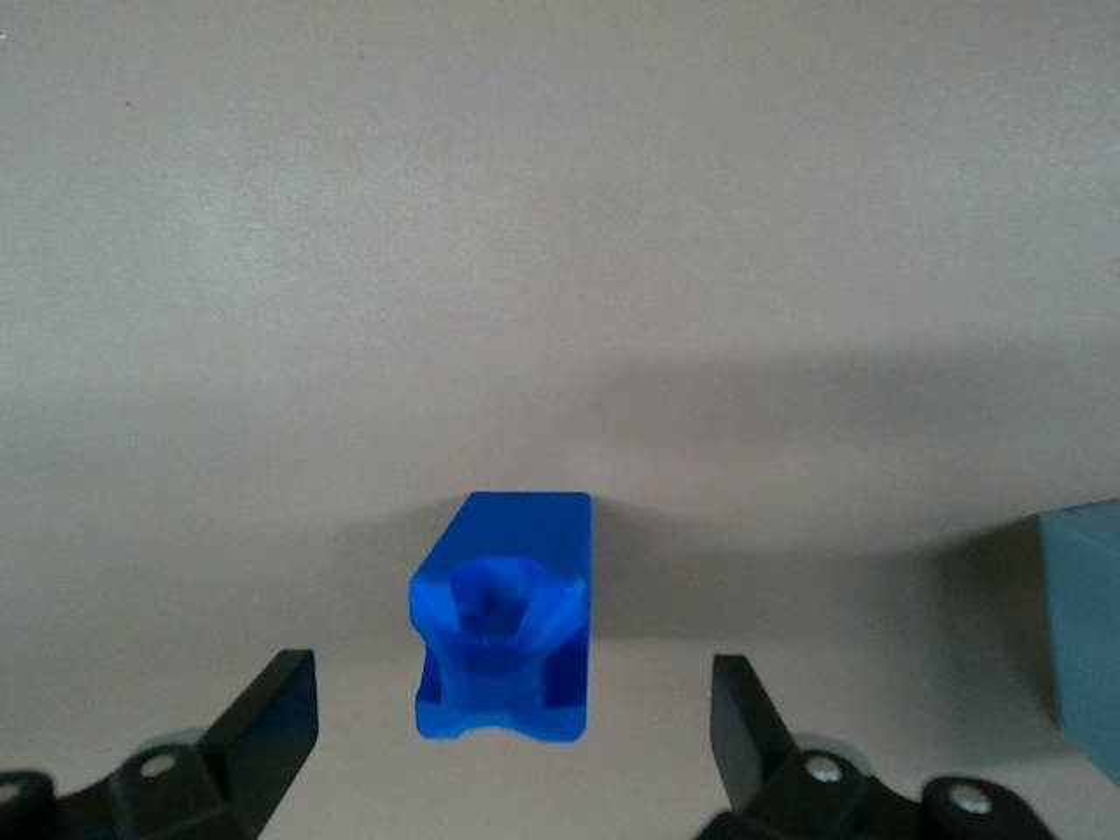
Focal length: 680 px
> In the real world, how wide is the lumpy block? (in cm) Reply in plain English.
Something like 4.6 centimetres.
> depth from camera for the lumpy block
(in cm) Reply in plain English.
Roughly 16.9 centimetres from the viewpoint.
